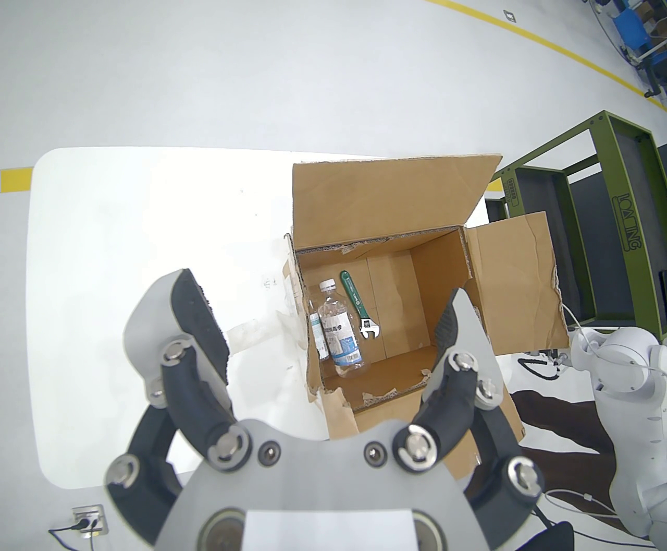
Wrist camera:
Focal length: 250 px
**Question:** I'd like the distance from the camera to the spot at pixel column 229, row 252. Answer in centimetres.
**Answer:** 47.6

**Question:** Looking at this photo, is the spot at pixel column 566, row 190 farther from the camera than the spot at pixel column 249, row 11?
**Answer:** no

**Question:** From where this photo was taken, how far away is the spot at pixel column 307, row 99 (centimetres)?
**Answer:** 125.0

**Question:** Find the distance between the spot at pixel column 345, row 14 and the camera. Answer in centimetres.
**Answer:** 139.7

**Question:** Which one is deeper in the image, the spot at pixel column 555, row 465 or the spot at pixel column 57, row 159?
**Answer:** spot at pixel column 555, row 465

**Question:** What's the 3D distance the spot at pixel column 57, row 159 to the spot at pixel column 249, row 11 (centimetres)?
**Answer:** 145.6

